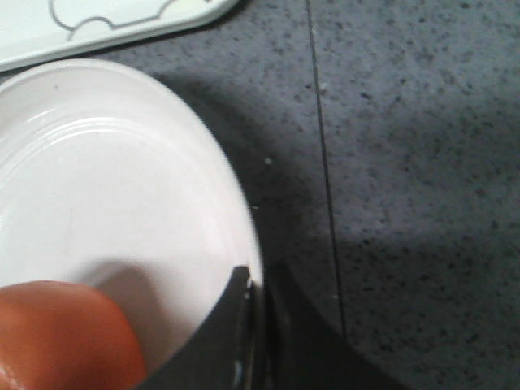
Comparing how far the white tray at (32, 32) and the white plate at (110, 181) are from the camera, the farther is the white tray.
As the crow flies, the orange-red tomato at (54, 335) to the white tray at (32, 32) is 190 millimeters.
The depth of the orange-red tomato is 116 millimeters.
